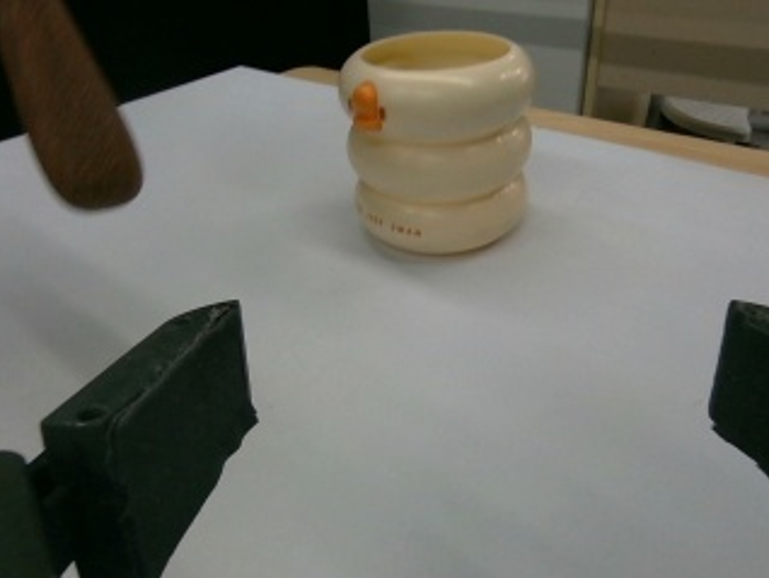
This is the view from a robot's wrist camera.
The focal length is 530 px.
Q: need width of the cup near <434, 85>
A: Roughly 96 mm
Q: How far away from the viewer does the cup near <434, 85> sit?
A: Roughly 237 mm
